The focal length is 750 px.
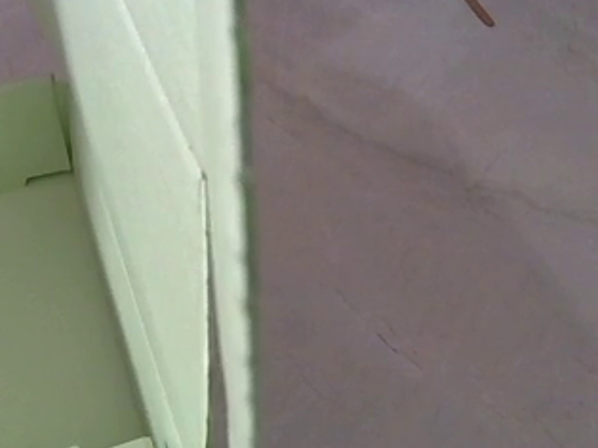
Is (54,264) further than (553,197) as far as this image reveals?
No

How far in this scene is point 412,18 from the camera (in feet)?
1.088

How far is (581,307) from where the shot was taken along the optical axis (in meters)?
0.243

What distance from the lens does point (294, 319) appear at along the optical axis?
0.228 metres

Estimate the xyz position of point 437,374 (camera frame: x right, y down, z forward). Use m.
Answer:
(0.039, 0.043, 0.221)

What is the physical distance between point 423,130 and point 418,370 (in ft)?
0.333

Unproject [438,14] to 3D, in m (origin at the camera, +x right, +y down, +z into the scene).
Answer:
(0.059, -0.091, 0.334)

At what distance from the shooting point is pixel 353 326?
0.229m

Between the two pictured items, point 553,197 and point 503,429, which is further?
point 553,197

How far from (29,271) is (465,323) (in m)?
0.134

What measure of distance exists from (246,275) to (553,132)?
0.819 feet

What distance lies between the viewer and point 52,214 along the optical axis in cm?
23.8

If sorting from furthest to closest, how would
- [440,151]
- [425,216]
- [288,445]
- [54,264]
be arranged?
[440,151] > [425,216] > [54,264] > [288,445]

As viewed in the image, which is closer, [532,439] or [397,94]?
[532,439]

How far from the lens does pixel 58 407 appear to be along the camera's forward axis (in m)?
0.199

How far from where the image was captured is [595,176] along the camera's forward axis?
0.280m

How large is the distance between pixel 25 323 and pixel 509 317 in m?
0.146

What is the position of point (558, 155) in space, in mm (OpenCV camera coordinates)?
(93, -25, 285)

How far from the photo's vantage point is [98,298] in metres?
0.221

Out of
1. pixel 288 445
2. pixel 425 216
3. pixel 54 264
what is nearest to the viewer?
pixel 288 445

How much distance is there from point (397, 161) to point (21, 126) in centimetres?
13.1

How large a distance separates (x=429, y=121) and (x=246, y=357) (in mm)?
233

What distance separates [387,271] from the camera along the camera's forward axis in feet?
0.798
